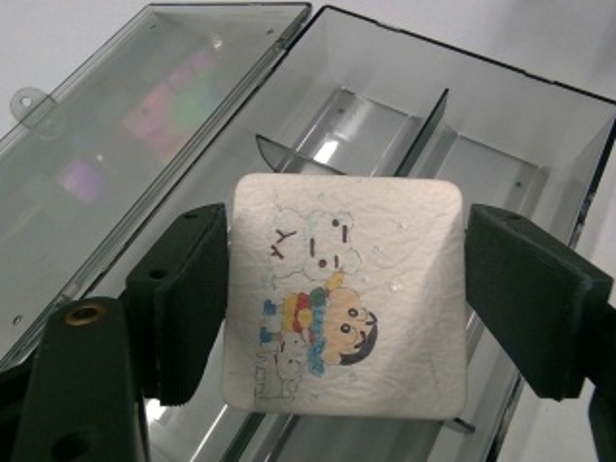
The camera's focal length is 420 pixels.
Question: Which of the two, pixel x=480, y=395 or pixel x=116, y=70, is further from the camera? Tell me briefly.
Answer: Pixel x=116, y=70 is farther.

Question: Which of the two, the hinged lid located at x=102, y=135 or pixel x=297, y=333, is further from the camera? Tell me briefly.
Answer: The hinged lid located at x=102, y=135 is farther.

Question: Which of the two, pixel x=432, y=170 or pixel x=497, y=278, is further from the camera? Tell me briefly.
Answer: Pixel x=432, y=170 is farther.

Question: What is the true 3D distance from pixel x=297, y=333 to the hinged lid located at x=102, y=135? Report lengths in mm. Tell me briefly.
Answer: Just about 177 mm.

Question: I want to know how far pixel x=341, y=126 is from the camera. Report lengths in mm. Tell me briefly.
Answer: 204 mm or so.

Question: Calculate the distance from pixel x=497, y=278 to pixel x=341, y=126. Report lengths in mm. Tell me briefly.
Answer: 138 mm or so.

Question: Would you say pixel x=27, y=212 sits under 270 mm away from the camera? Return a boolean.
Answer: true

